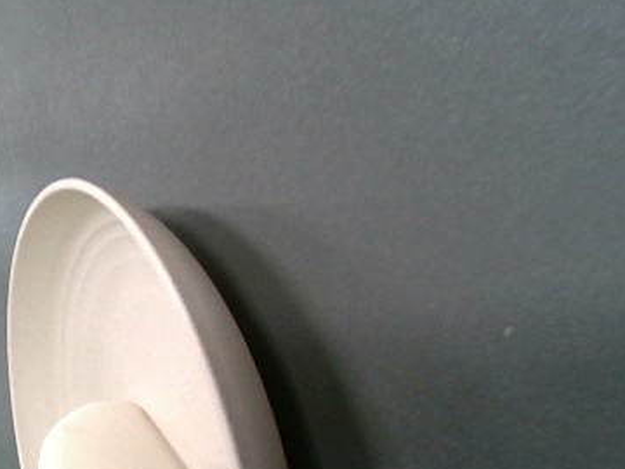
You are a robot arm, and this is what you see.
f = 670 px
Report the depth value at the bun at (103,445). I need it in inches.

8.1 in

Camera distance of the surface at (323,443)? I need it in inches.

6.3 in

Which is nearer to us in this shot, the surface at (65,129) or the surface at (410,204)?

the surface at (410,204)

